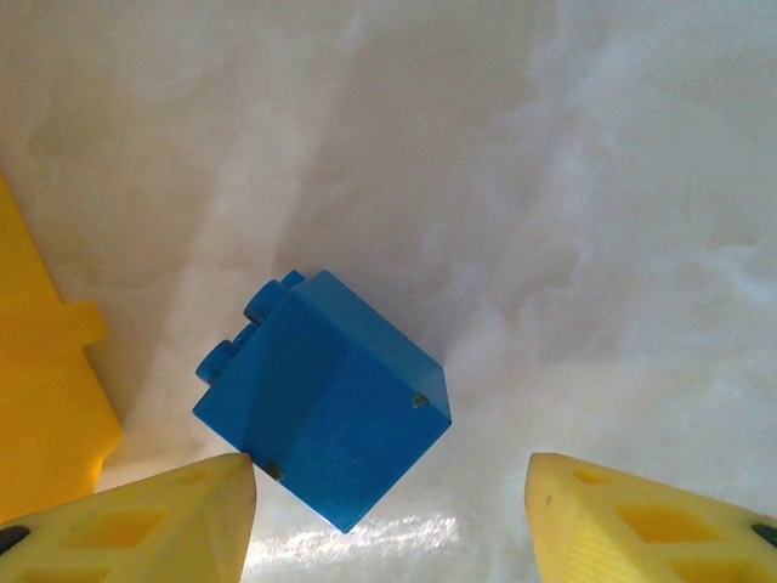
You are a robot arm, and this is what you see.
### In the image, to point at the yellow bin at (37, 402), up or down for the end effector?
up

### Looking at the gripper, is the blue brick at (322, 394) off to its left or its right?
left

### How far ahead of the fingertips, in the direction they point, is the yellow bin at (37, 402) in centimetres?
1.0 cm

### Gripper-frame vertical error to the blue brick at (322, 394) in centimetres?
1.7 cm up

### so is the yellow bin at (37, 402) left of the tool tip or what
yes

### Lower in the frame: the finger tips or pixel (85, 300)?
the finger tips

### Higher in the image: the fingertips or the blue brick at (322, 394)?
the blue brick at (322, 394)

